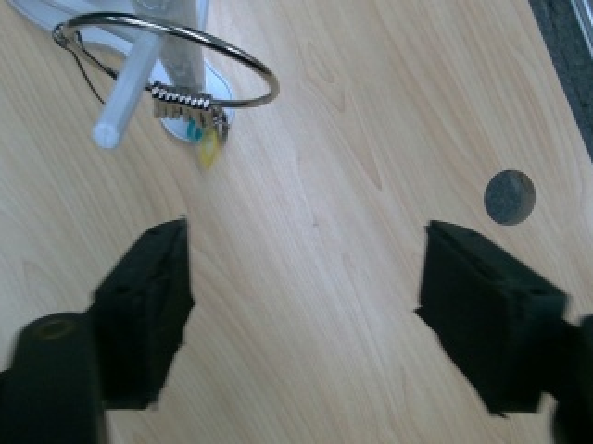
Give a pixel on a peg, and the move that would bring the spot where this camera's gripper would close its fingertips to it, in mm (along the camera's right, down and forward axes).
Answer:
(126,87), offset (-48, -43, -6)

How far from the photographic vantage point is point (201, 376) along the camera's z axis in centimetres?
33.0

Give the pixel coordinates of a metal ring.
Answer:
(251, 63)

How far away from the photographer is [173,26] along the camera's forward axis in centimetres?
12.0

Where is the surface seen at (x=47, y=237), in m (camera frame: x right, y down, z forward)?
(-0.191, 0.012, 0.296)

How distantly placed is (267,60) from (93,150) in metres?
0.152

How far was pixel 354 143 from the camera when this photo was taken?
33.7cm

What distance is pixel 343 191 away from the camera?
1.112 ft

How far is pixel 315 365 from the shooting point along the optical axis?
34.9cm

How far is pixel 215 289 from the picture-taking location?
0.326 metres

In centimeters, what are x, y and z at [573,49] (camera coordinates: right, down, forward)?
(71.4, -44.8, 107.9)

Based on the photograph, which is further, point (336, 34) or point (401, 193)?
point (401, 193)

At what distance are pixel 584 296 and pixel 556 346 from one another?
400mm

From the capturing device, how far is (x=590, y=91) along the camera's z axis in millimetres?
1099

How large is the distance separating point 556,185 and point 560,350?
1.199ft

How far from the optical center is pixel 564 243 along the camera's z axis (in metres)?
0.386

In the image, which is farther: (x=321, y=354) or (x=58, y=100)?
(x=321, y=354)

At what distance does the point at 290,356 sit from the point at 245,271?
0.084 m

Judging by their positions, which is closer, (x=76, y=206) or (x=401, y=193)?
(x=76, y=206)
